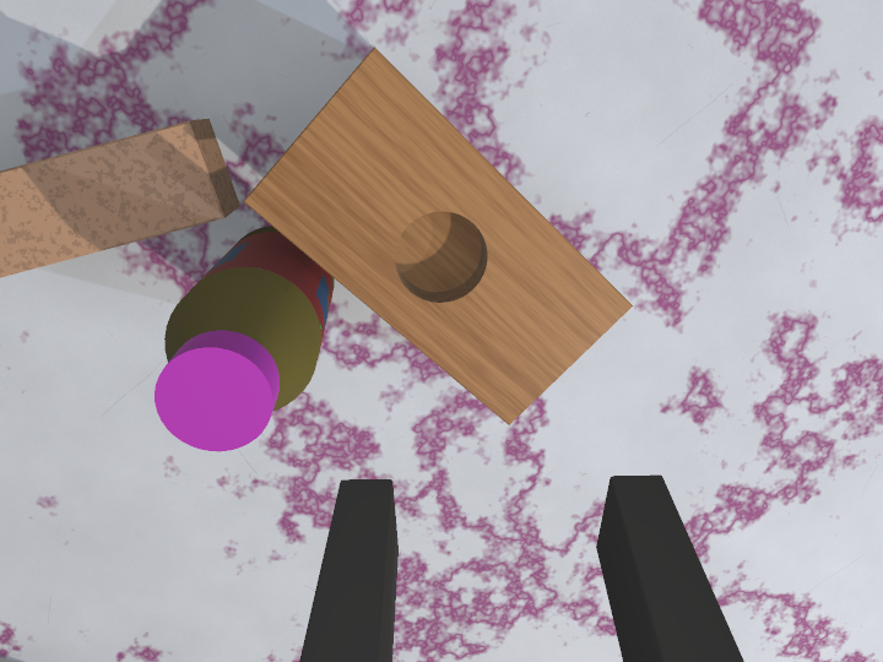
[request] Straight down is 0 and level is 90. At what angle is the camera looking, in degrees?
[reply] 20
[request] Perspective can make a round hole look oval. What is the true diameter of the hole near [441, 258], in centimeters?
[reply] 3.3
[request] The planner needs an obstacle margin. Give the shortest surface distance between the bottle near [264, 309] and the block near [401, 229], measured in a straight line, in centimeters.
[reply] 0.6
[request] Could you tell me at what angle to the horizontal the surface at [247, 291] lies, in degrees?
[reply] 67
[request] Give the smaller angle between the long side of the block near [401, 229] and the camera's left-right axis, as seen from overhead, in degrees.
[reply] 43
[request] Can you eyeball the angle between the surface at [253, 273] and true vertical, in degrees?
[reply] 1
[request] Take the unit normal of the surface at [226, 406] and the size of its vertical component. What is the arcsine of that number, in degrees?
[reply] 90
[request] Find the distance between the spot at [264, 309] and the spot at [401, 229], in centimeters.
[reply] 5.9
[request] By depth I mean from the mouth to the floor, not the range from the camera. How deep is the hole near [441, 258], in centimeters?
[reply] 1.4
